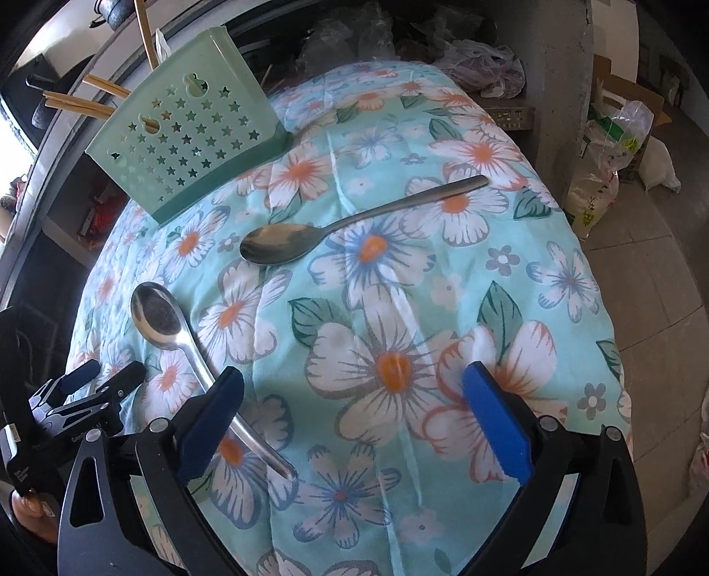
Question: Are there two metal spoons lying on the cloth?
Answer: Yes, there are two.

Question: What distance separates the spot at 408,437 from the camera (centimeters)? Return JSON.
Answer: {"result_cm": 9.7}

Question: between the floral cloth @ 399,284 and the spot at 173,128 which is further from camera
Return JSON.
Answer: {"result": "spot at 173,128"}

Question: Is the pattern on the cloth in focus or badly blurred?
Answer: Mostly in focus

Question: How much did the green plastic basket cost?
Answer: The photo doesn't show a price, so I can't tell what it cost.

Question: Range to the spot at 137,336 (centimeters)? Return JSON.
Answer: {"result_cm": 17.0}

